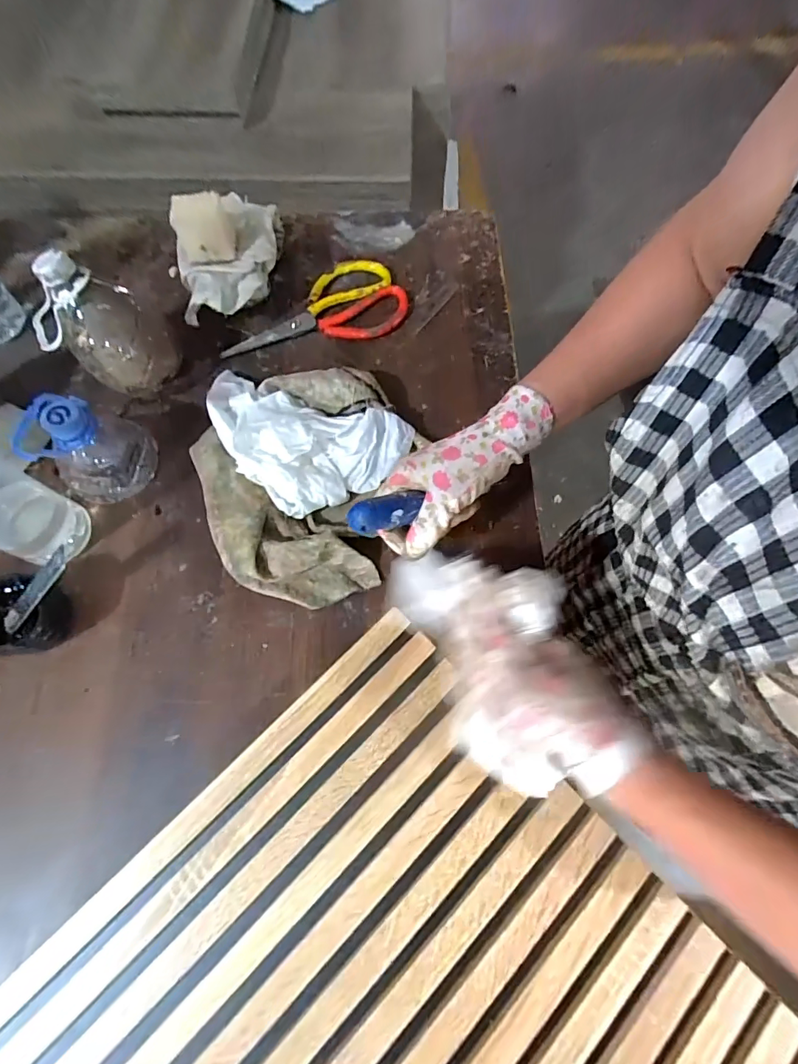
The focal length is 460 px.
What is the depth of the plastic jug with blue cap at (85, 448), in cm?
42.0
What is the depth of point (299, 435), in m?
0.408
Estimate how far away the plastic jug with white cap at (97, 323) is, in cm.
43.2
